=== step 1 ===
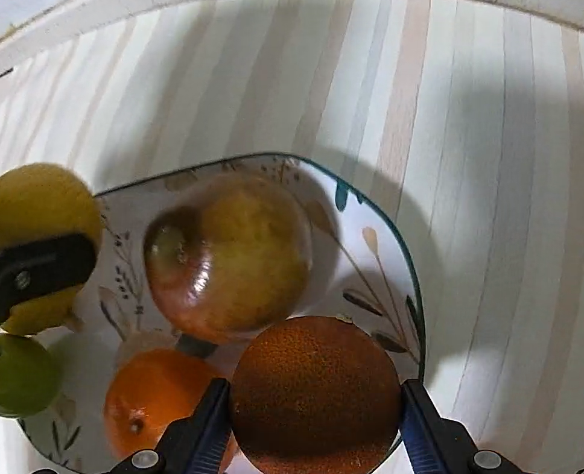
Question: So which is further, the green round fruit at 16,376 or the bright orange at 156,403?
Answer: The green round fruit.

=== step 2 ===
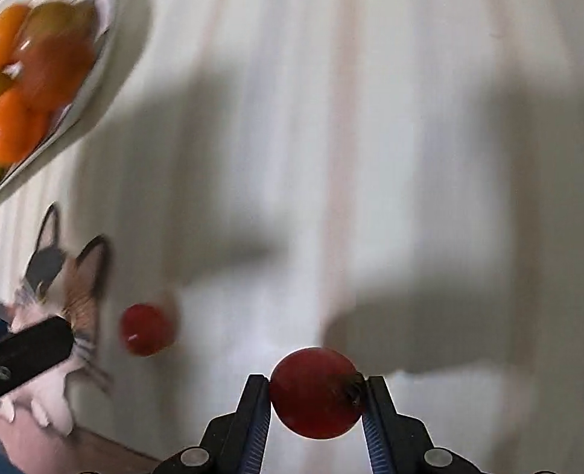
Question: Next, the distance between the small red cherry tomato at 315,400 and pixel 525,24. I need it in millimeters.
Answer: 206 mm.

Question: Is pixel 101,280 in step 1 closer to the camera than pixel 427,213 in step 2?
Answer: No.

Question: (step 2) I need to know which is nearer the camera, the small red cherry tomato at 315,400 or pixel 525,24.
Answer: The small red cherry tomato at 315,400.

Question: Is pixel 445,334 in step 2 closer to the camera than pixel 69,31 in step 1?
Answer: Yes.

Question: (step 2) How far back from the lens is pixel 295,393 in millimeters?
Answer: 105 mm.

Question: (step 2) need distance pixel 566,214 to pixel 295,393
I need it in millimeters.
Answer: 133 mm.

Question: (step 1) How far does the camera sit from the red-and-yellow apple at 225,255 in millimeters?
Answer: 114 mm.

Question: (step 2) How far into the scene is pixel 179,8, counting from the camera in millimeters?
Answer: 221 mm.

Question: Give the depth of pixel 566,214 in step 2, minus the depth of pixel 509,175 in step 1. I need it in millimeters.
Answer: -25 mm.

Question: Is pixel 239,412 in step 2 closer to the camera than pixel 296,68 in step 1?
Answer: Yes.

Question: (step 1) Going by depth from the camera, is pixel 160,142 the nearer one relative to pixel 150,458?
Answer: No.

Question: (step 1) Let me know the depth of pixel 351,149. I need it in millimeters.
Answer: 178 mm.

